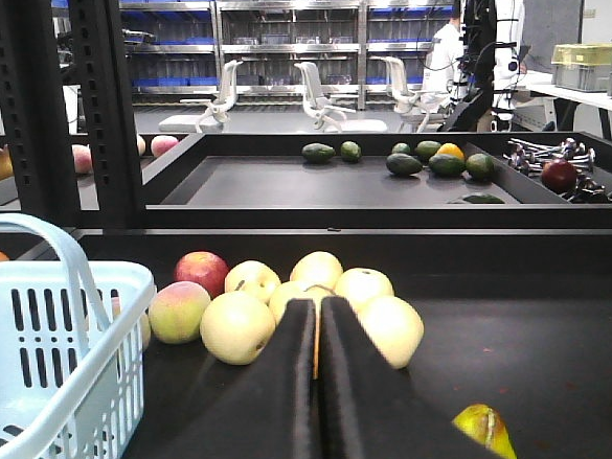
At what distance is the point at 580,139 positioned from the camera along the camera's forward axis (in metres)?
1.528

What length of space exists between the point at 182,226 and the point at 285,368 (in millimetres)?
874

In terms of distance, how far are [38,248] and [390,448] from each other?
832mm

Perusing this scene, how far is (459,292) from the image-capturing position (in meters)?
0.769

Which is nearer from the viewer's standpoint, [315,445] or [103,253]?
[315,445]

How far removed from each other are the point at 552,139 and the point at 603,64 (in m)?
1.317

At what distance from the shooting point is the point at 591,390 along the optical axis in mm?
558

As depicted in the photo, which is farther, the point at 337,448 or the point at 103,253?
the point at 103,253

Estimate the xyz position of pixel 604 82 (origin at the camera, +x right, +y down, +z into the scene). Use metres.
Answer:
(1.487, -0.738, 2.554)

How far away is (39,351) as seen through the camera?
54.7cm

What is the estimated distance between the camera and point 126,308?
1.407 ft

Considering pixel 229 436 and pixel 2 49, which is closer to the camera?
pixel 229 436

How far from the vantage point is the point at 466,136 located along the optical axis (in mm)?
1555

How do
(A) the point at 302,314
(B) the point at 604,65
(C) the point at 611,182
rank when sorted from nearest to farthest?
1. (A) the point at 302,314
2. (C) the point at 611,182
3. (B) the point at 604,65

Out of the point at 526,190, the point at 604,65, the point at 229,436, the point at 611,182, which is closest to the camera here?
the point at 229,436

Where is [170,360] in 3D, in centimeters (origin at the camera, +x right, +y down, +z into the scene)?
(-16.2, 15.5, 63.0)

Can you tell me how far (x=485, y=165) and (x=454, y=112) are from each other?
4.204 feet

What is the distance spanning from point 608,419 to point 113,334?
46.9 cm

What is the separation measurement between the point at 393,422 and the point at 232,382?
546 mm

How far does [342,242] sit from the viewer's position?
81.5 cm

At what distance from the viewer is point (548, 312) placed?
0.711 meters

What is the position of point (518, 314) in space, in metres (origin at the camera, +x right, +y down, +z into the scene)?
(0.287, 0.115, 0.707)

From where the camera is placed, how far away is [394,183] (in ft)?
4.275
